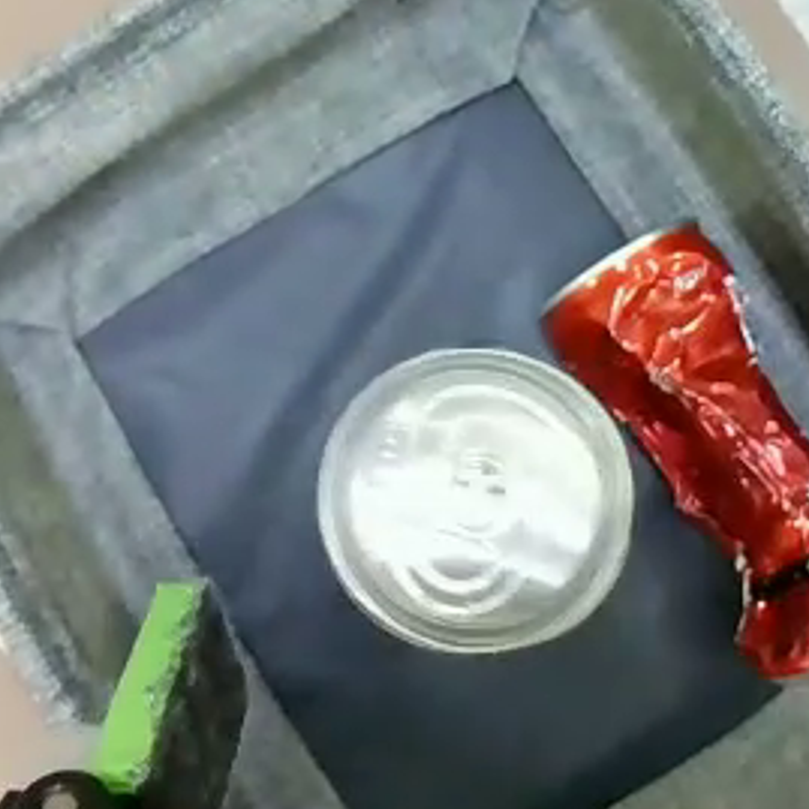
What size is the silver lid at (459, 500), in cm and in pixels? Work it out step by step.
True size ≈ 5.5 cm
Edges: (320, 500), (633, 500)
Size in the image = 633 − 320 = 313 px
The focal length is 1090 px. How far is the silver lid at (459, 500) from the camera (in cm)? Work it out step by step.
Depth = focal length × true size / size in the image = 1090 × 5.5 / 313 = 19.2 cm
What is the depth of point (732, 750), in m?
0.29
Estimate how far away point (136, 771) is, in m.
0.10
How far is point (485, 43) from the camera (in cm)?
33.1
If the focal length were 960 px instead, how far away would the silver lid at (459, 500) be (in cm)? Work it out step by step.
Depth = focal length × true size / size in the image = 960 × 5.5 / 313 = 16.9 cm
